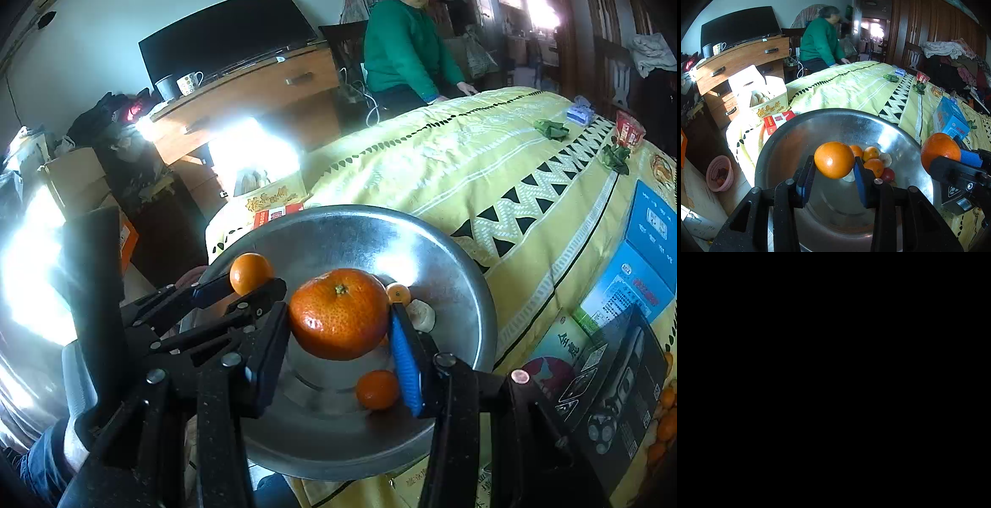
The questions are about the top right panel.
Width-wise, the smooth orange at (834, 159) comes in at 34 millimeters.
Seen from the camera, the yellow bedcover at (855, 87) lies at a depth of 524 millimeters.
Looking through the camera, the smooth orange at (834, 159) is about 93 millimeters away.
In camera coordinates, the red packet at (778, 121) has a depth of 268 millimeters.
